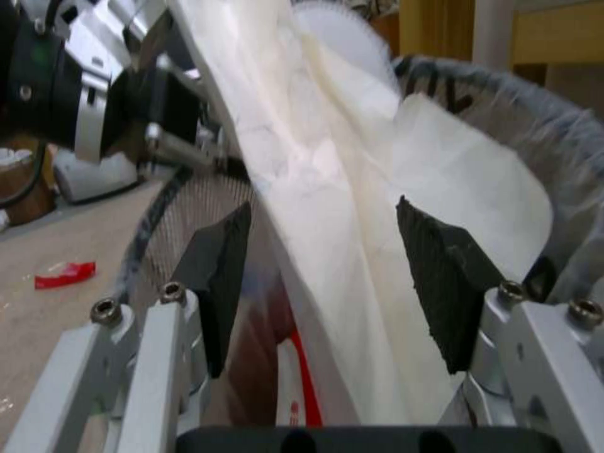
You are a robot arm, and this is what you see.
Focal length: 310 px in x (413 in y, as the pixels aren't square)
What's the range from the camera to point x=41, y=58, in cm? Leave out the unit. 16.0
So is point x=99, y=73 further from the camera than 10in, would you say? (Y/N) N.
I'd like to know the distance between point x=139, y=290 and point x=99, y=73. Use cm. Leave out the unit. 8.9
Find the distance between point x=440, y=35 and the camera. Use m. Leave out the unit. 1.275
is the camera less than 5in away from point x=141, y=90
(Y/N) N.
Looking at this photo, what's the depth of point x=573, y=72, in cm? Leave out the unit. 111.1
